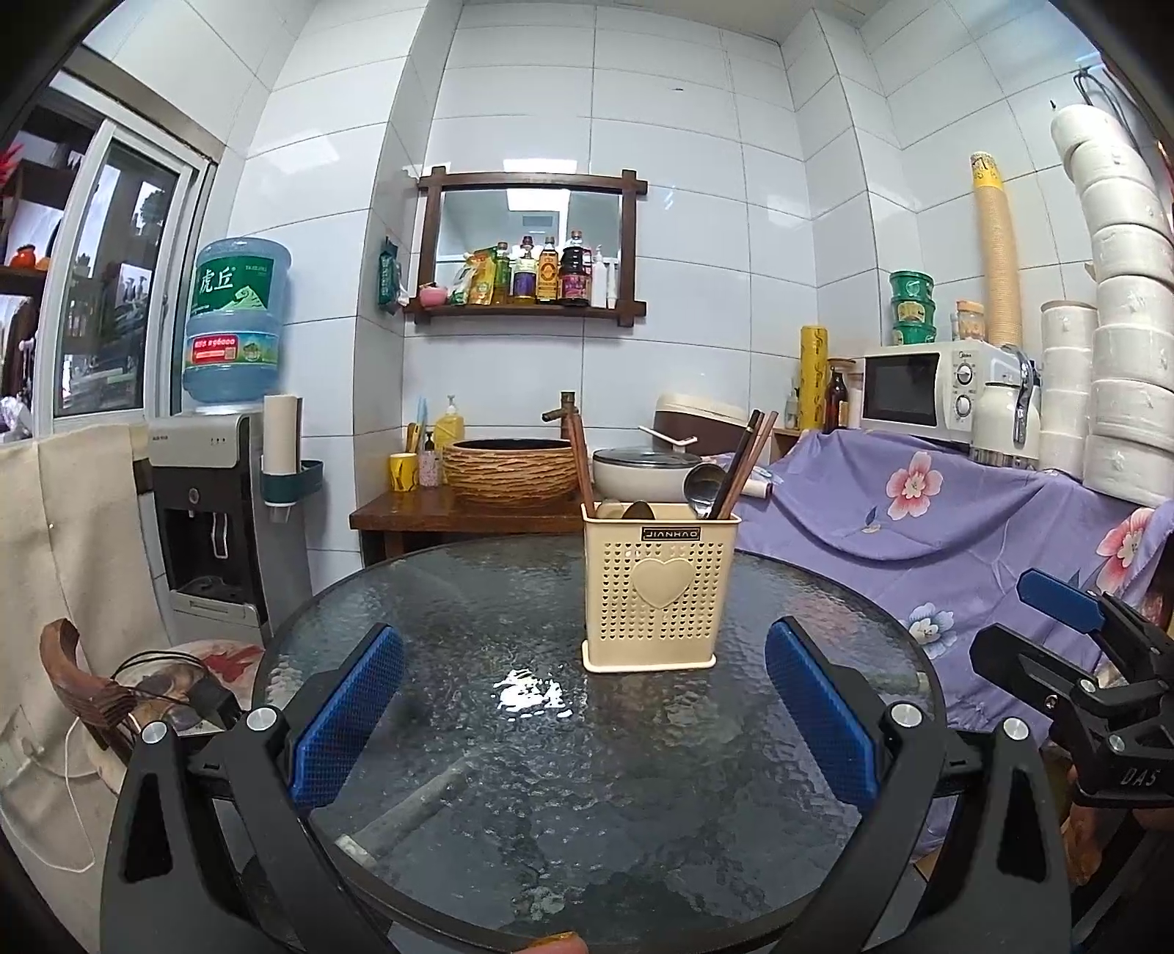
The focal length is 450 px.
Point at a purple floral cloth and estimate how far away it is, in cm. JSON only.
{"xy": [918, 514], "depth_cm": 77.3}
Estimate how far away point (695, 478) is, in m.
0.44
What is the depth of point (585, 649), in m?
0.45
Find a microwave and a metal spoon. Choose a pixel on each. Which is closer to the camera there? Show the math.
Microwave: pixel (932, 390), depth ≈ 84.8 cm
Metal spoon: pixel (703, 485), depth ≈ 44.0 cm
Depths: 44.0 < 84.8
Closer: metal spoon
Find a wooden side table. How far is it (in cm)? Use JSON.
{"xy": [456, 511], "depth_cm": 104.8}
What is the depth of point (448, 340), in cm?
136.8
